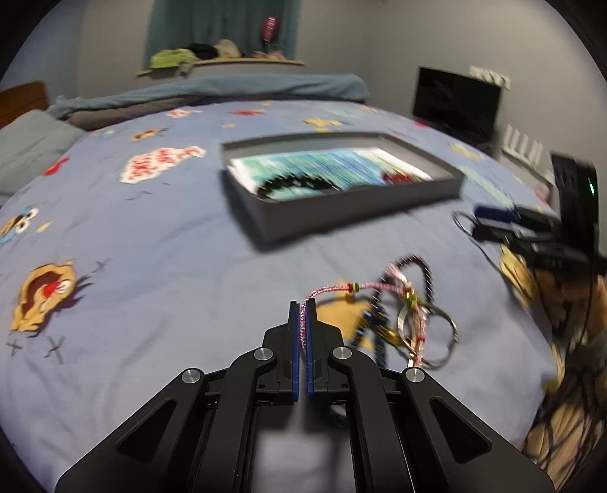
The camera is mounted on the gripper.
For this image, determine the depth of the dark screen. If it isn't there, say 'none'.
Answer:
approx. 43.1 inches
